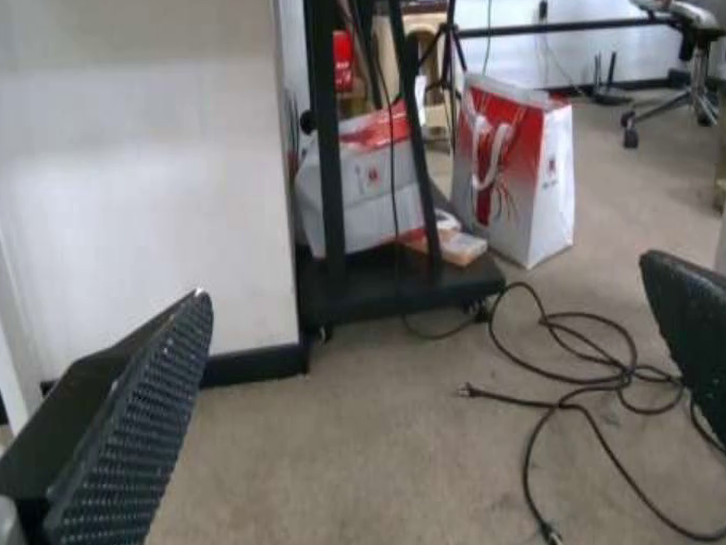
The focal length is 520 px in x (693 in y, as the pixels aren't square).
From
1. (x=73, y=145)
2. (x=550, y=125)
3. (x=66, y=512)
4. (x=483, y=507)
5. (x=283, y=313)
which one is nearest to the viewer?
(x=66, y=512)

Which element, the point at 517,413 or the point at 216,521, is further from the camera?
the point at 517,413

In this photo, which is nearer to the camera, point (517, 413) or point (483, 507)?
point (483, 507)

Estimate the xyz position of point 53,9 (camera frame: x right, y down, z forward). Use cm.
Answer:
(-43.8, -28.1, 72.8)

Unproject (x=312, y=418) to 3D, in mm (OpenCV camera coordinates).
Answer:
(-80, 178, 854)

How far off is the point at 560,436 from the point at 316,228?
55.4cm

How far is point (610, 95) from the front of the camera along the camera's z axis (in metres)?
2.858

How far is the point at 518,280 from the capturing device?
1.182m

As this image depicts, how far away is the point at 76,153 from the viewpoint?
31.10 inches

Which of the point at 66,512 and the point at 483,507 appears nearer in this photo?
the point at 66,512

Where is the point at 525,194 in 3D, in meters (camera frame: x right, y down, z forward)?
(0.382, -0.138, 1.190)

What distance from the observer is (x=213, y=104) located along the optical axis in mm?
794

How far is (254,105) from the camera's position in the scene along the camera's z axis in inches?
31.60

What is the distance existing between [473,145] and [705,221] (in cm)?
70.4

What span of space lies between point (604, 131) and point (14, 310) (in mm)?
2266

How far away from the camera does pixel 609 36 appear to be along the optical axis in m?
2.864

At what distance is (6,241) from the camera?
2.678 feet

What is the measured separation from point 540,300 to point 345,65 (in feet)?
5.161

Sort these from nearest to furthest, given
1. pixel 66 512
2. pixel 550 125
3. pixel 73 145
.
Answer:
1. pixel 66 512
2. pixel 73 145
3. pixel 550 125

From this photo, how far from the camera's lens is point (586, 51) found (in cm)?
288.2

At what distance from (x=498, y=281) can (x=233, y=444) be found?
547 millimetres

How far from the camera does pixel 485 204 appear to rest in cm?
129.8

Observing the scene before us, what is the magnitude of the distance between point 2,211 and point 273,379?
0.470 meters
